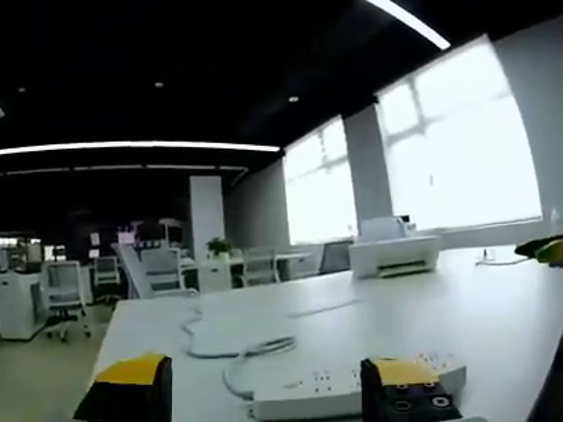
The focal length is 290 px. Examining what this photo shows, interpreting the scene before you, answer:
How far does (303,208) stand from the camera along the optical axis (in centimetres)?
479.6

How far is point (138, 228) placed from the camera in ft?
17.476

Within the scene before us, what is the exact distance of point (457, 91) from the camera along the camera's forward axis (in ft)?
7.656

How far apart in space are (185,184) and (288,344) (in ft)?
19.363

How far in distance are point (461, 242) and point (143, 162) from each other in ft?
17.079

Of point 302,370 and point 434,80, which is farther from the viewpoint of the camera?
point 434,80

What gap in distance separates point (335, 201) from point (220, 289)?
6.645 feet

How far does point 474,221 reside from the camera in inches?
90.89

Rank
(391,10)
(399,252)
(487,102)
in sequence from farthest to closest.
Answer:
(487,102) > (391,10) > (399,252)

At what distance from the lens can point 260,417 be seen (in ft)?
0.748

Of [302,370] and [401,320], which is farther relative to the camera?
[401,320]

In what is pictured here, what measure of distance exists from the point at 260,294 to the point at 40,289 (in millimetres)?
3308

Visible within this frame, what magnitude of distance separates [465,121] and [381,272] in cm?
210.3

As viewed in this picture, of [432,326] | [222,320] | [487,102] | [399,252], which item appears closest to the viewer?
[432,326]

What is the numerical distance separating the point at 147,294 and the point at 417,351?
4.509 ft

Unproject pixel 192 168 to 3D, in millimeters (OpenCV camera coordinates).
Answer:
(-1799, -881, 5625)

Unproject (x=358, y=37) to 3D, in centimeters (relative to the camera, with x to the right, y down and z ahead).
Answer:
(81.3, -177.5, 250.5)

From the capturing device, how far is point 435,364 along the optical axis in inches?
9.38

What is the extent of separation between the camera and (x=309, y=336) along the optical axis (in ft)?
1.705

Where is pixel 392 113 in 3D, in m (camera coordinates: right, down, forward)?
(1.328, -1.162, 3.115)

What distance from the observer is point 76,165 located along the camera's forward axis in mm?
4339

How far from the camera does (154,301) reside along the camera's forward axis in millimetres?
962

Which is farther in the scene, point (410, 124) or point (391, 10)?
point (410, 124)
